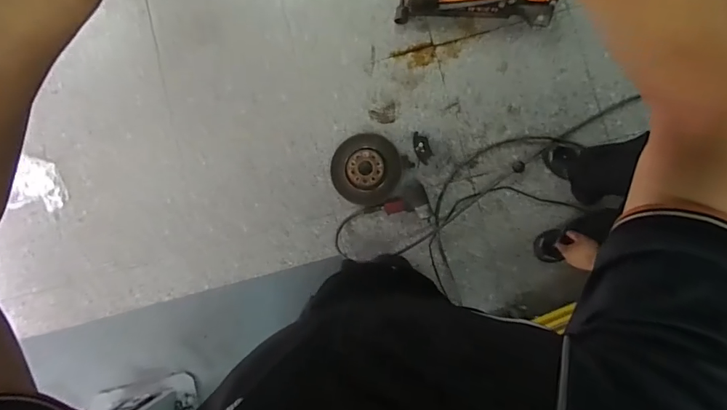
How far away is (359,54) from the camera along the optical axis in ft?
6.08

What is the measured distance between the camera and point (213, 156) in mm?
1835

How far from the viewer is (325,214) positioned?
1.80m

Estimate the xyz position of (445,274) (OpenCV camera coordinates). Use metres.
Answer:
(0.326, 0.278, 1.746)

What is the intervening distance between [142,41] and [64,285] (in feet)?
3.46

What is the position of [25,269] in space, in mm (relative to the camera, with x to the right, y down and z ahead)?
(-1335, 252, 1737)

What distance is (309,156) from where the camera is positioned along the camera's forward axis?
180.6 centimetres

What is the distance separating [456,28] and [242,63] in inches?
35.99

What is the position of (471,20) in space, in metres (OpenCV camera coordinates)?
(0.448, -0.765, 1.817)

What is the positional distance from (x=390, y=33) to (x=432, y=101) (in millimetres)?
359

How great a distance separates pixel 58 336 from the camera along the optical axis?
177.0 cm

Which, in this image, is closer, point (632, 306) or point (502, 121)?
point (632, 306)

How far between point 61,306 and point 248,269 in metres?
0.76

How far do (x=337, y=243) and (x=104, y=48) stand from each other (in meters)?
1.27

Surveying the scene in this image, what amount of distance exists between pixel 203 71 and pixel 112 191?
629 millimetres

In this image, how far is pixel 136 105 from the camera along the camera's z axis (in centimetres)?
182.8

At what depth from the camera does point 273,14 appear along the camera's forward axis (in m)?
1.85

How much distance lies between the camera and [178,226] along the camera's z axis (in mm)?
1831

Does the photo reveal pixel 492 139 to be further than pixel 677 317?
Yes

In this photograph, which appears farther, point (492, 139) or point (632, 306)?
point (492, 139)

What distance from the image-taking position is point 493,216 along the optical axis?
1740 mm
